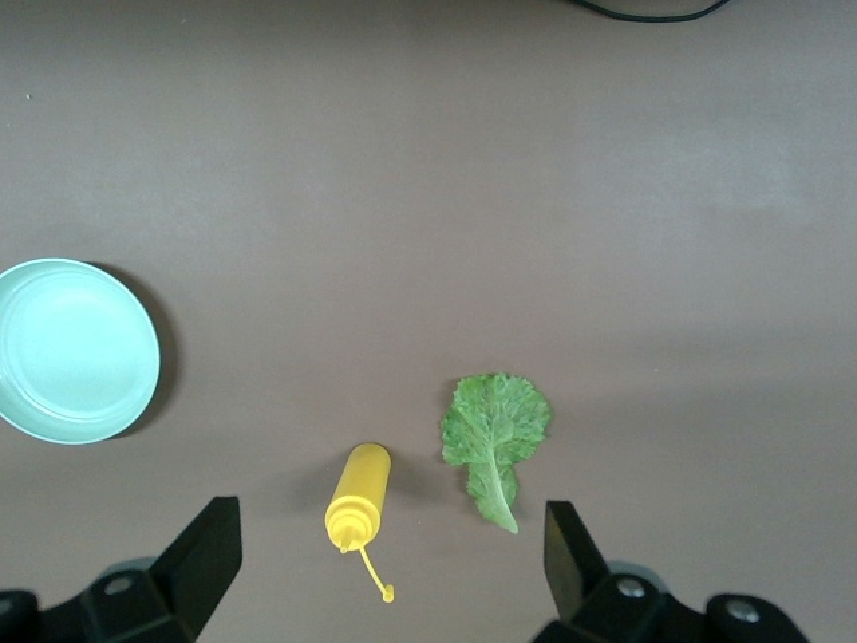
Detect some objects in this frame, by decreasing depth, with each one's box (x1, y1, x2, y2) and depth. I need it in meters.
1. turquoise plate: [0, 259, 159, 445]; 0.558 m
2. green lettuce leaf: [441, 374, 550, 533]; 0.552 m
3. yellow squeeze bottle: [325, 443, 394, 603]; 0.430 m

